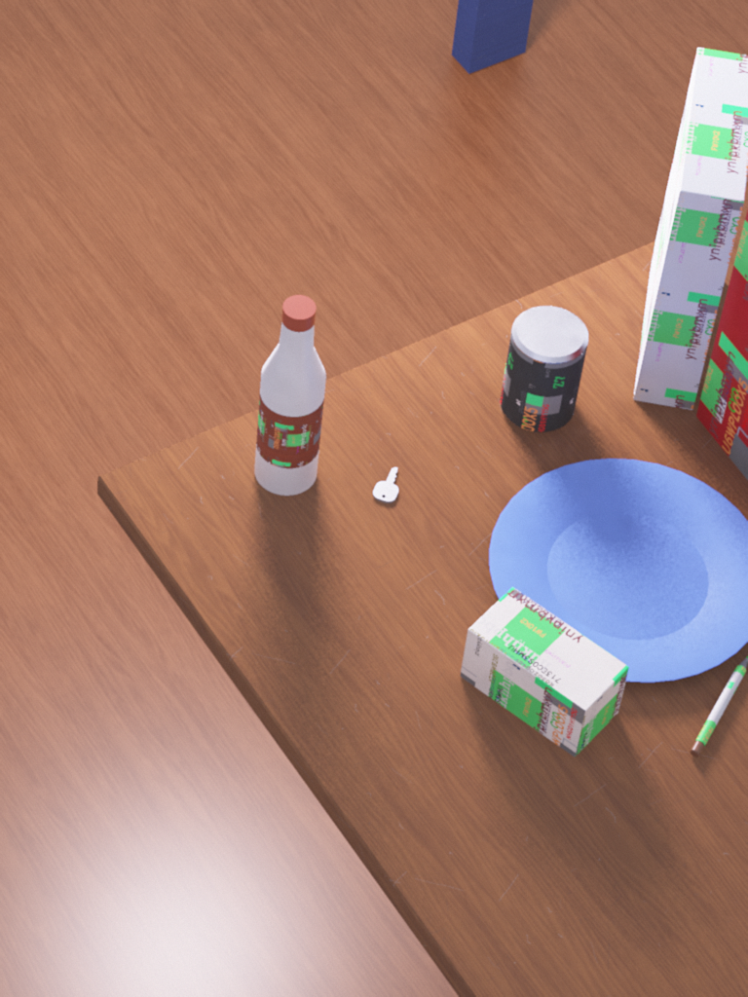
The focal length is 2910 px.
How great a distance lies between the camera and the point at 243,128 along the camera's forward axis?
4.410 m

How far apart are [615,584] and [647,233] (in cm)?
168.4

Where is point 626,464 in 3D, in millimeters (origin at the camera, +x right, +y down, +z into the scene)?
(244, -32, 2809)

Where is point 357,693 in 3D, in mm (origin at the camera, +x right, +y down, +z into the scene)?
(-15, 177, 2631)

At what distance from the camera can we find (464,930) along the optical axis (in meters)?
2.483

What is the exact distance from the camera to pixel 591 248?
430.4 centimetres

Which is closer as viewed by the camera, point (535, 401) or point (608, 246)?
point (535, 401)

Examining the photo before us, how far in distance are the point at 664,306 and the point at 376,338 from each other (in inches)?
55.50

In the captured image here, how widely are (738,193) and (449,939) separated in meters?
0.732

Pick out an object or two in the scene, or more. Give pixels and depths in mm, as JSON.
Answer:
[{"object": "box", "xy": [695, 231], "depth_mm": 2693}, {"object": "plate", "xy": [630, 563], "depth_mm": 2746}]

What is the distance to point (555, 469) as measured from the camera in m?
2.797

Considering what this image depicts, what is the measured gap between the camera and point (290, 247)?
425.8cm

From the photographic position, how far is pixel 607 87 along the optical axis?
4.531 metres

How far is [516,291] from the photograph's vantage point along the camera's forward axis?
13.900 feet

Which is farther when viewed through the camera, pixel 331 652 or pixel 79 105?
pixel 79 105

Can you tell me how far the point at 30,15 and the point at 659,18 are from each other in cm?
99.8

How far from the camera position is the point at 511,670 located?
2.588 m

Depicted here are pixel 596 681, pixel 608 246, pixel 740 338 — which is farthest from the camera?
pixel 608 246
